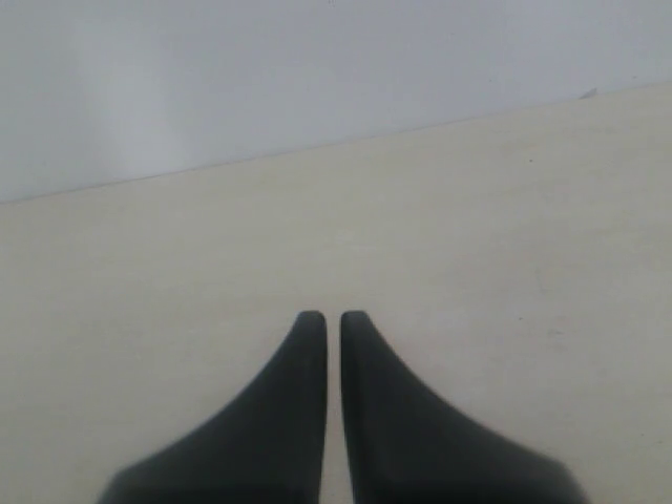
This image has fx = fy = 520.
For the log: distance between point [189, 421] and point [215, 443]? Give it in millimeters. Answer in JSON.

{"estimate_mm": 316}

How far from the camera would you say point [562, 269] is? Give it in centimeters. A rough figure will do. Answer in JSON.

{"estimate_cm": 42}

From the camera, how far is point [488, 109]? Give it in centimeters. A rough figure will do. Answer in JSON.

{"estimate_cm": 67}

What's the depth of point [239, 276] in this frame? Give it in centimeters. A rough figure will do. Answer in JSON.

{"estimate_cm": 47}

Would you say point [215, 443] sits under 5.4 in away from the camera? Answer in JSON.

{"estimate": true}

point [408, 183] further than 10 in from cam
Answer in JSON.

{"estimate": true}

